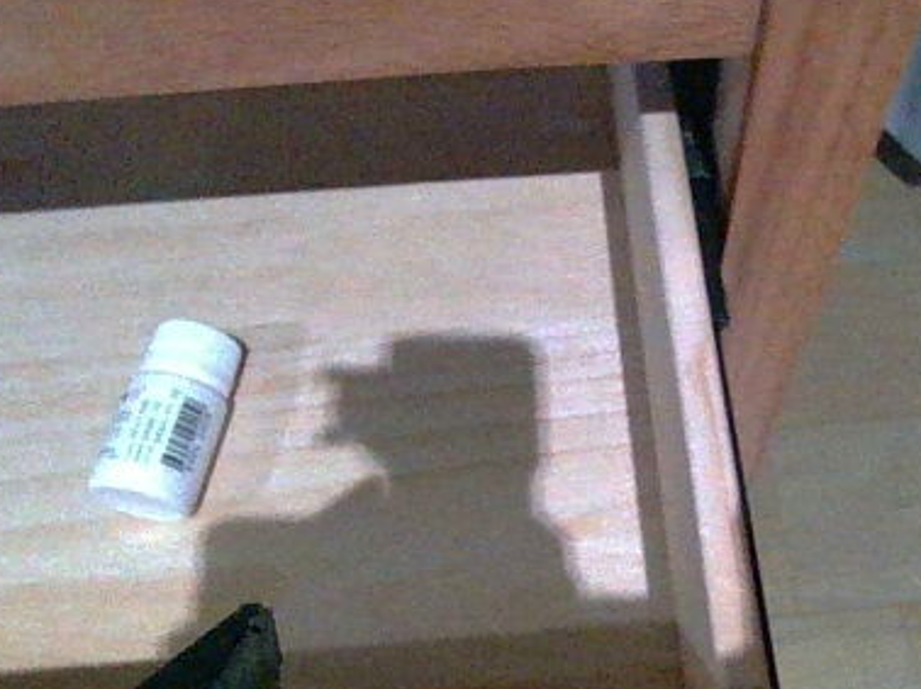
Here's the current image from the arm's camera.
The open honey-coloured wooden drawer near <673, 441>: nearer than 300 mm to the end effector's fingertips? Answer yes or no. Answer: Yes.
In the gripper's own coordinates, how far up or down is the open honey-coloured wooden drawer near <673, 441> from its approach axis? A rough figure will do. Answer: 0.06 m down.
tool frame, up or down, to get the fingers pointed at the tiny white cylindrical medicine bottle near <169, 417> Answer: Down.
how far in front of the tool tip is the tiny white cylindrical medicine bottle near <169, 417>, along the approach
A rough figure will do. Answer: 0.17 m.
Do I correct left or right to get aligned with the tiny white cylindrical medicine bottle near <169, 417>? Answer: Left.
